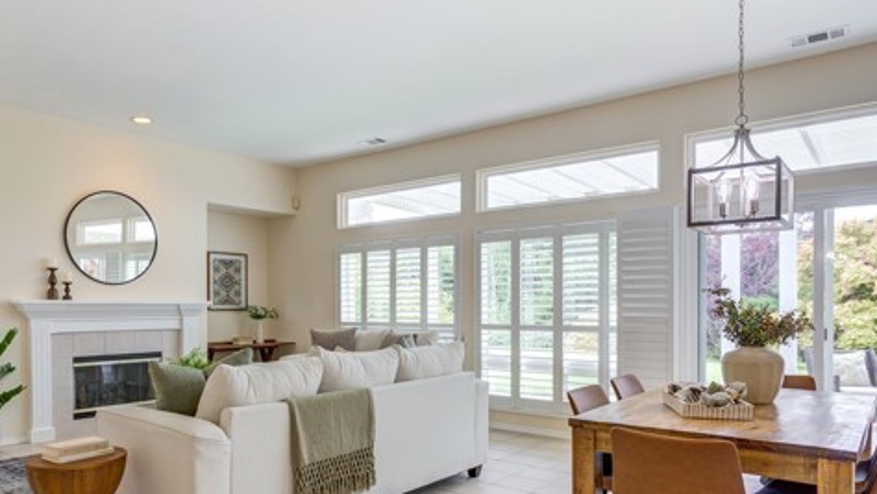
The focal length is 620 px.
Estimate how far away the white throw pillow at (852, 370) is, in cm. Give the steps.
Endpoints: (832, 369), (868, 369)
Physical span ≈ 25.2 cm
Span in the image = 868 − 832 = 36 px
Depth = focal length × physical span / span in the image = 620 × 25.2 / 36 = 434.0 cm
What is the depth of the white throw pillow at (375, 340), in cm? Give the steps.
Endpoints: (356, 333), (389, 333)
Physical span ≈ 31.9 cm
Span in the image = 389 − 356 = 33 px
Depth = focal length × physical span / span in the image = 620 × 31.9 / 33 = 599.3 cm
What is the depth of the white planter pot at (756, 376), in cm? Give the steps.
Endpoints: (722, 376), (784, 376)
Physical span ≈ 28.7 cm
Span in the image = 784 − 722 = 62 px
Depth = focal length × physical span / span in the image = 620 × 28.7 / 62 = 287.0 cm
